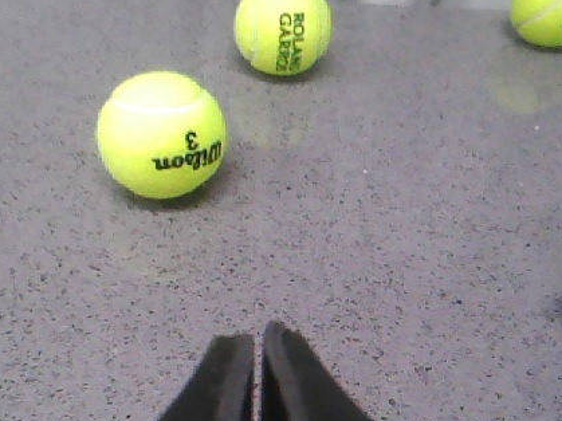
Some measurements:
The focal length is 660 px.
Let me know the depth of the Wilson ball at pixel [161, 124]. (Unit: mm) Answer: Around 329 millimetres.
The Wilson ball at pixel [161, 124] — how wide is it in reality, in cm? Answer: I'd say 6.7 centimetres.
